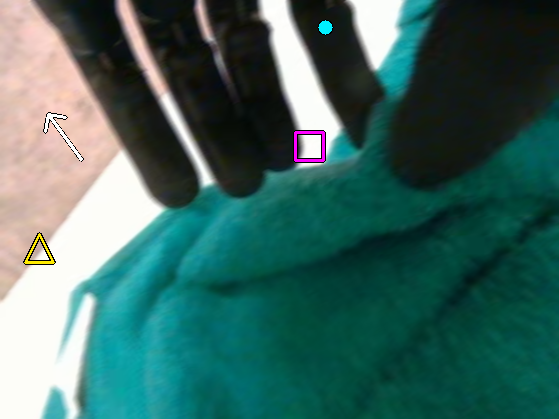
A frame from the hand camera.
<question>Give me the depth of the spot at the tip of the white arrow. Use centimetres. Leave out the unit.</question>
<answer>59.2</answer>
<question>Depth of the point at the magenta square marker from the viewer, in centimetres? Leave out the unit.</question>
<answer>27.6</answer>
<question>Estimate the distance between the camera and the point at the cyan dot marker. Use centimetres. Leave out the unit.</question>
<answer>13.6</answer>
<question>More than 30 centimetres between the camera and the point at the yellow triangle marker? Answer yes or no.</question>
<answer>Yes</answer>
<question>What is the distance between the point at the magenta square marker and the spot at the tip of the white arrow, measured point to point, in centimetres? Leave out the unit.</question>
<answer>44.9</answer>
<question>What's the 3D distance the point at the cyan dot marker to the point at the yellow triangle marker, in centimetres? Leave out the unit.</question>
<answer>52.8</answer>
